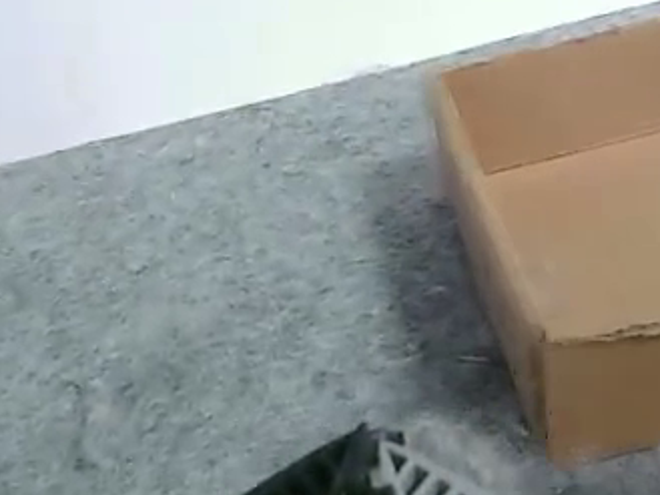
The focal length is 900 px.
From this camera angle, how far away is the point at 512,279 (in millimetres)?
226

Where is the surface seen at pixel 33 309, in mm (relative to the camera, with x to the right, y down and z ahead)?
(-115, 25, 365)

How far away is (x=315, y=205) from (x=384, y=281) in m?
0.064

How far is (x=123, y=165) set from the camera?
0.445 m

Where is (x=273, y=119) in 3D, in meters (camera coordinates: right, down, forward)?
(-0.027, -0.062, 0.449)

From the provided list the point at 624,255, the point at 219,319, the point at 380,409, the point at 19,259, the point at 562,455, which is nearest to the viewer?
the point at 562,455

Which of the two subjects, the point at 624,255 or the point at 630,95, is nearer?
the point at 624,255

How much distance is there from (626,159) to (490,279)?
0.111 meters

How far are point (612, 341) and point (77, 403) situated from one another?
18.7 centimetres

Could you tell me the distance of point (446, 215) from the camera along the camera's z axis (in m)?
0.349

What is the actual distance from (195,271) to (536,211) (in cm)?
13.4

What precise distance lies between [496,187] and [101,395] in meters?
0.164

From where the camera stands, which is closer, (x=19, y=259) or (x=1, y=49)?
(x=19, y=259)

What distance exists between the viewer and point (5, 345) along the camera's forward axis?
1.151 ft

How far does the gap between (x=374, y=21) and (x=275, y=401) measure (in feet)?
0.752

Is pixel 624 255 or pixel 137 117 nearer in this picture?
pixel 624 255

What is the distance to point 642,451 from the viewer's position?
237mm

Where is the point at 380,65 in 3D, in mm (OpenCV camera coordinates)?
(26, -92, 462)

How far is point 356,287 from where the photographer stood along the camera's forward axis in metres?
0.327

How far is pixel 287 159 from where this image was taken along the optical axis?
0.413 m

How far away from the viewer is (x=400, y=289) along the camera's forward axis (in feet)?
1.047

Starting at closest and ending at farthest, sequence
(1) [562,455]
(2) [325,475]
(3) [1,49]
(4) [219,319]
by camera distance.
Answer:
(2) [325,475] → (1) [562,455] → (4) [219,319] → (3) [1,49]

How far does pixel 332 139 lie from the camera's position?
41.8cm
